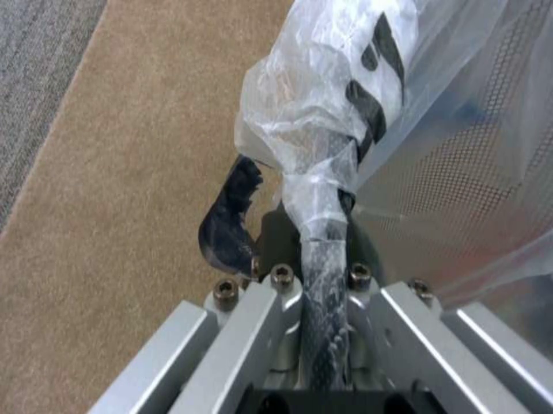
the spot at pixel (133, 52) camera distance ... 48.3 centimeters
the spot at pixel (184, 94) z-depth ... 47.6 centimeters
the spot at pixel (298, 227) depth value ... 11.1 centimeters
distance from camera to the spot at pixel (147, 290) ... 38.6 centimeters
d(the spot at pixel (126, 192), the spot at pixel (133, 52)) ... 20.0 centimeters
